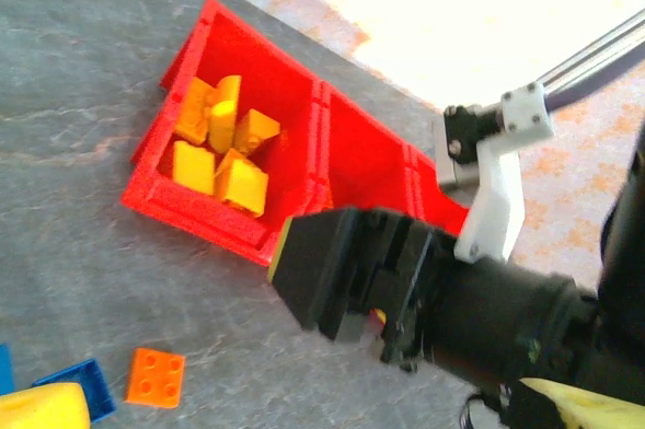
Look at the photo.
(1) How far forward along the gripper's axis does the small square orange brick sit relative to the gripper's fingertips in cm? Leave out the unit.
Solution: 13.1
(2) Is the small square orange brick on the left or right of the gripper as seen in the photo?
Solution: left
